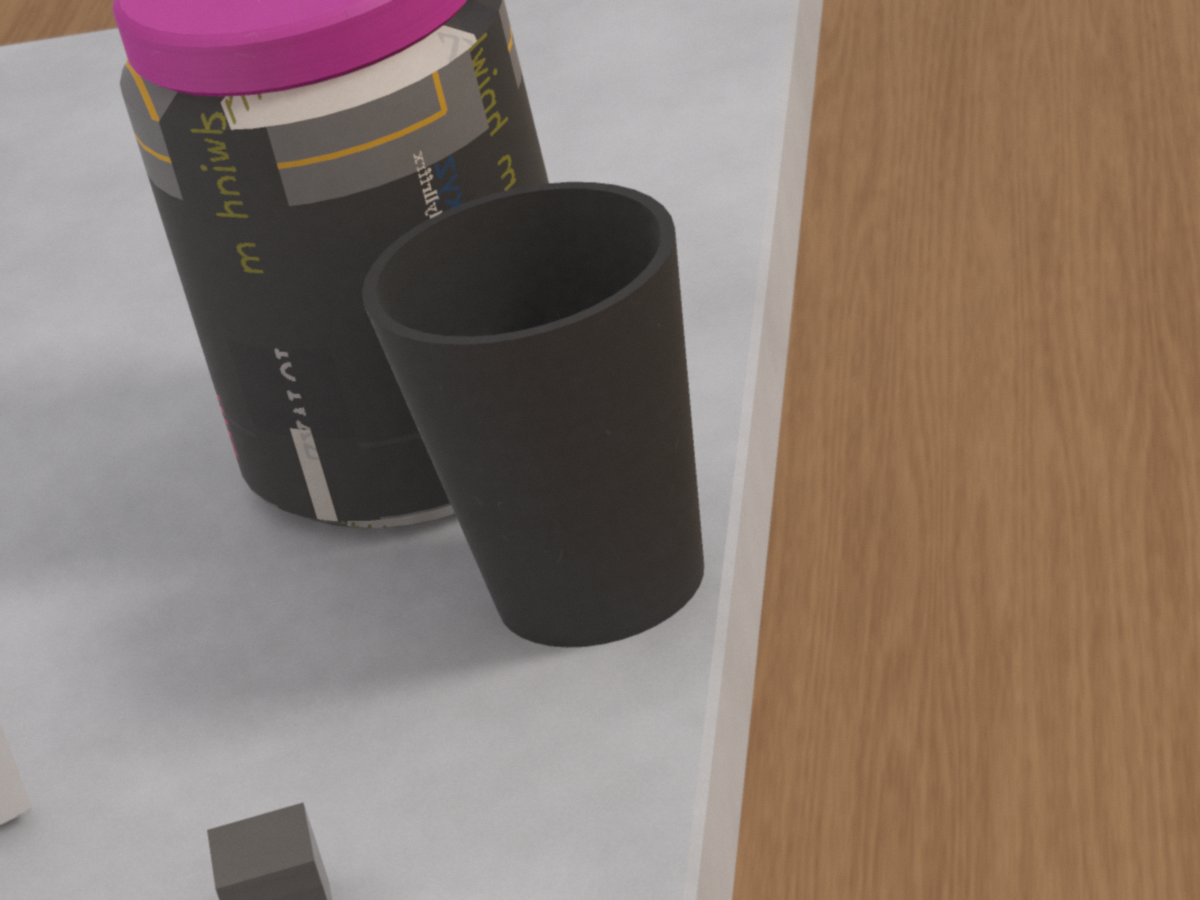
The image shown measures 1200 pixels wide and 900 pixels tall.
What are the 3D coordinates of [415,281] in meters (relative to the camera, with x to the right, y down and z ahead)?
(-0.039, -0.036, 0.719)

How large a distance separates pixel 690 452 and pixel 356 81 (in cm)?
10.7

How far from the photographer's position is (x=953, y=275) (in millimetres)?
2360

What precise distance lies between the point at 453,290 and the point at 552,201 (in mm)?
29

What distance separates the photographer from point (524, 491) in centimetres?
69.5

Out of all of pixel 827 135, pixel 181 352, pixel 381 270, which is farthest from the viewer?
pixel 827 135

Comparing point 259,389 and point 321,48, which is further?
point 259,389

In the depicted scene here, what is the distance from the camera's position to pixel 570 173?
916 mm

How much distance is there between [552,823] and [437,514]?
122 mm

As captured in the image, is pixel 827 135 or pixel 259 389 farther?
pixel 827 135

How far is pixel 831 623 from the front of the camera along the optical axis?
203.3 cm

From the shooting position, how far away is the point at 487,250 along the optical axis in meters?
0.728

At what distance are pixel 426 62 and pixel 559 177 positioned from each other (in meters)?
0.191

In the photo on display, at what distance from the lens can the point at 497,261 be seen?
0.729 metres

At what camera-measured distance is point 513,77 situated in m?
0.752

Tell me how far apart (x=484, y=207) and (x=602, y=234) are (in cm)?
2.6

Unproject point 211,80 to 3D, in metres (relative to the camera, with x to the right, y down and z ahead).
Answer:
(-0.083, -0.079, 0.721)

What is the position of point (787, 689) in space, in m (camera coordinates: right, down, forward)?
(0.111, 0.141, 1.985)

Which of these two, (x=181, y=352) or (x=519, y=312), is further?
(x=181, y=352)

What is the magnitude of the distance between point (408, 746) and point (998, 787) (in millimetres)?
1197

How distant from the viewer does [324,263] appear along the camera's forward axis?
2.415ft

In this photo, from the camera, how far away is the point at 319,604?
2.486 ft

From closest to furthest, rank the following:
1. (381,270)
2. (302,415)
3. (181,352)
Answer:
(381,270), (302,415), (181,352)
